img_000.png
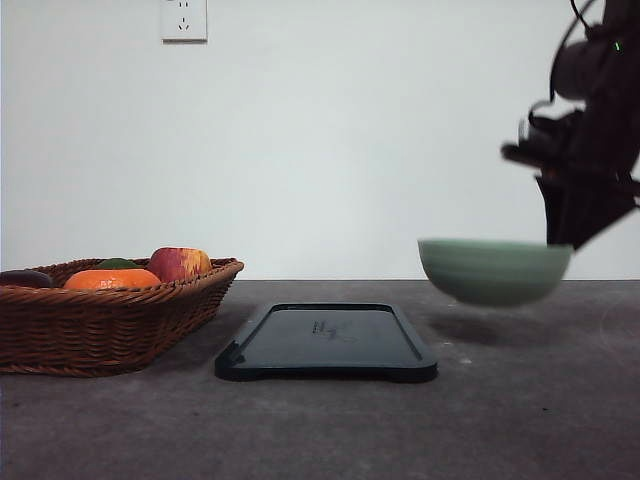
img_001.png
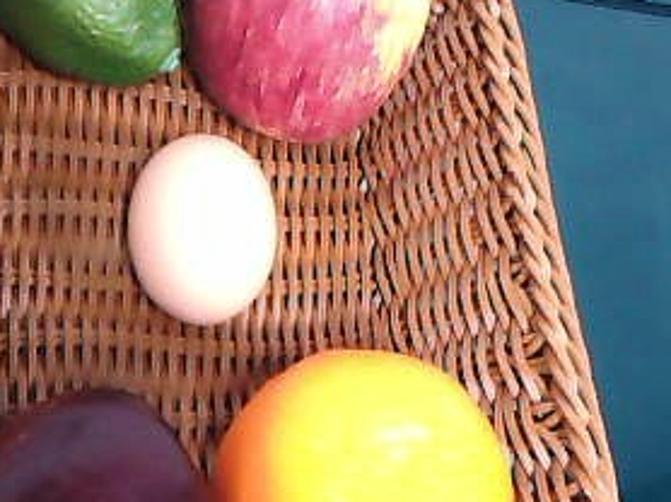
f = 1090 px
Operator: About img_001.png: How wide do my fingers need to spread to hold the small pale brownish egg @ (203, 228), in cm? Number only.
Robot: 4.2
